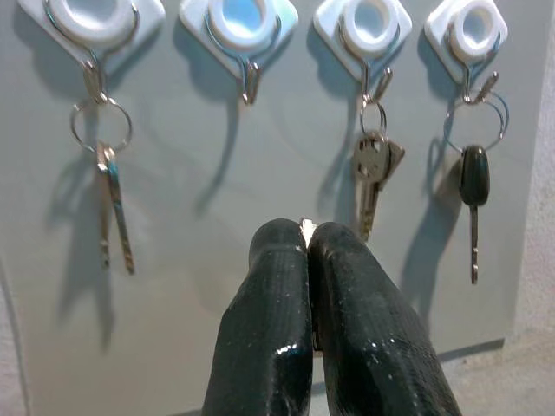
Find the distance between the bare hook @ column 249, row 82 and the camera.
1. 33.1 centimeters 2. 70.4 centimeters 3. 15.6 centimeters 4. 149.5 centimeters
3
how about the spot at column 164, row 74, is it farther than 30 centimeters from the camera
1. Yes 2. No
2
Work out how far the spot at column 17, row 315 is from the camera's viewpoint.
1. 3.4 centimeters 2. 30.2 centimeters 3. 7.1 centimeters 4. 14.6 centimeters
4
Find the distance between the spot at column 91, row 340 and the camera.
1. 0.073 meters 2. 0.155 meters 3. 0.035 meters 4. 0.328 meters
2
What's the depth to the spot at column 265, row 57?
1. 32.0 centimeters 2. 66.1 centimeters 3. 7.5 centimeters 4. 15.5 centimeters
4
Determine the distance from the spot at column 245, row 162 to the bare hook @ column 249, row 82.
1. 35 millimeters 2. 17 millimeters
1
